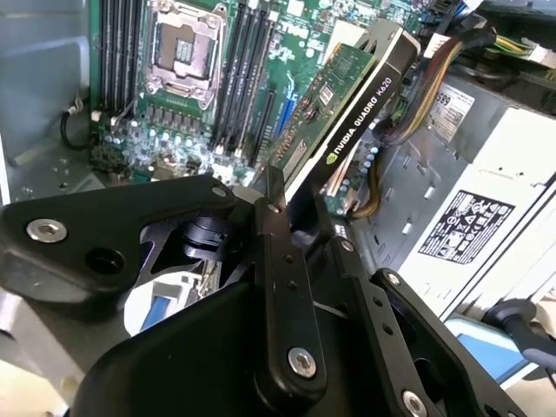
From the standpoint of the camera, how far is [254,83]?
0.355 m

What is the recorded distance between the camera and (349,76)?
5.49 inches

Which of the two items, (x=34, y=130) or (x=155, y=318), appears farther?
(x=155, y=318)

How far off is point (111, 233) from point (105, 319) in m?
0.018

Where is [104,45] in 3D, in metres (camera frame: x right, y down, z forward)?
(-0.170, -0.160, 0.336)

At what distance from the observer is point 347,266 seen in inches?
4.13

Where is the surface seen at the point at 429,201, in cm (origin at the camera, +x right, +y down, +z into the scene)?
(12.7, -0.6, 28.5)

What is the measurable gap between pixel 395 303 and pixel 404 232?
220mm

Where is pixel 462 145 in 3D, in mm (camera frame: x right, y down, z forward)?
(143, -48, 264)

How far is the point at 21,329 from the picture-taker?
0.205ft

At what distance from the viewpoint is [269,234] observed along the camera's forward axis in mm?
99

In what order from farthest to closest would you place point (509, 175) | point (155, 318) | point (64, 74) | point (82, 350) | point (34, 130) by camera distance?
point (155, 318), point (64, 74), point (34, 130), point (509, 175), point (82, 350)

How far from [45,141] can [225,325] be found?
0.317 meters

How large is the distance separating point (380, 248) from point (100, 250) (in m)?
0.313

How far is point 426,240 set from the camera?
284mm

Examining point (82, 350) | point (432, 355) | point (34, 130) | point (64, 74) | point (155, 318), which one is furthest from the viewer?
point (155, 318)

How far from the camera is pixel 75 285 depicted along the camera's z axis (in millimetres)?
61

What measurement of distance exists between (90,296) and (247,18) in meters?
0.326

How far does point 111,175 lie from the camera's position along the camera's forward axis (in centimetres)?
39.2

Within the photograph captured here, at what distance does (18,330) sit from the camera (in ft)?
0.205

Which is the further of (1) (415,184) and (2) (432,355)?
(1) (415,184)

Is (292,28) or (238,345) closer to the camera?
(238,345)

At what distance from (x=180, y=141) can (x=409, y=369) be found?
0.359 metres
